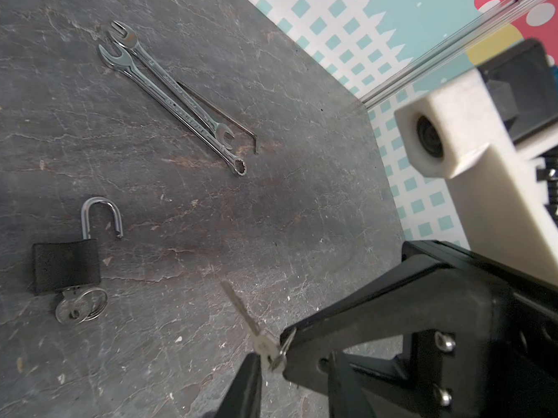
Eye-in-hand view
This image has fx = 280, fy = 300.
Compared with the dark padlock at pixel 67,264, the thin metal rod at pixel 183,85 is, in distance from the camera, farther.
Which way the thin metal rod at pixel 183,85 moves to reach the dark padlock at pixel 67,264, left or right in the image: left.
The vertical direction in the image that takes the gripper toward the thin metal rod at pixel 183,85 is up.
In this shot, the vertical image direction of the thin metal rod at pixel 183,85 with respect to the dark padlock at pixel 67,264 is up.
